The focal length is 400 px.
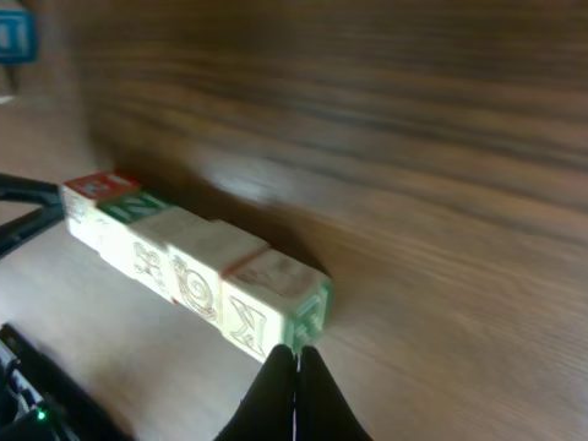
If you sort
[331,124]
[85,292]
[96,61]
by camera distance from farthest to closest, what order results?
[85,292]
[96,61]
[331,124]

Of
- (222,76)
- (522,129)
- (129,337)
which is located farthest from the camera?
(129,337)

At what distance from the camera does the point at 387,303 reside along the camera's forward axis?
0.142 m

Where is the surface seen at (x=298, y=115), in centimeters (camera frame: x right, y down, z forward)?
(0.1, -3.6, 13.8)

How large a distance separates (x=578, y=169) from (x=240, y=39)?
0.369 feet

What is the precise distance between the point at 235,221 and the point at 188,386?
0.487 ft

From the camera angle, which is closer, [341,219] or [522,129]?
[522,129]

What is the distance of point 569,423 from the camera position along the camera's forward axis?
4.57 inches

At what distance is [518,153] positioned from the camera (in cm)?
10.1

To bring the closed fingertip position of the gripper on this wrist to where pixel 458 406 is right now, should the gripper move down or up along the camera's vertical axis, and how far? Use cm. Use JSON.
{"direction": "down", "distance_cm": 3.0}

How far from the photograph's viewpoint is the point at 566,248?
101 millimetres

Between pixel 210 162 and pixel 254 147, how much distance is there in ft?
0.094

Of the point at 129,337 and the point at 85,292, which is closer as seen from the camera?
the point at 129,337

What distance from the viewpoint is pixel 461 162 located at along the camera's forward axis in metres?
0.110

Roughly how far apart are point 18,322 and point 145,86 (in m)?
0.469

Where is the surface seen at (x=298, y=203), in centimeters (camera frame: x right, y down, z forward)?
(0.2, -0.6, 15.2)

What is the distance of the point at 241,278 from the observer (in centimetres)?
14.4

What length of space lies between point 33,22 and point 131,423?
0.331 metres

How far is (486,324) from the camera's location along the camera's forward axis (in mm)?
121

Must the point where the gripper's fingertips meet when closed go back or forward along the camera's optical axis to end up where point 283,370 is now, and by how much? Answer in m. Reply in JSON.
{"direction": "back", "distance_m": 0.017}

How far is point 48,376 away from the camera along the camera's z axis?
0.465 metres

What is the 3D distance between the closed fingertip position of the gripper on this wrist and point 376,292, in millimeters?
58

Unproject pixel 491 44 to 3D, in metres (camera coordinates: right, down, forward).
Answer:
(0.048, -0.043, 0.096)

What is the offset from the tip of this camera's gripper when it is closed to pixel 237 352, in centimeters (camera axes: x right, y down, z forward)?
(-3.0, 3.6, 11.9)

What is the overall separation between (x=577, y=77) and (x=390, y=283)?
0.079 metres

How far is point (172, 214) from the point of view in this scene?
188 millimetres

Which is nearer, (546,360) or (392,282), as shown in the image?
(546,360)
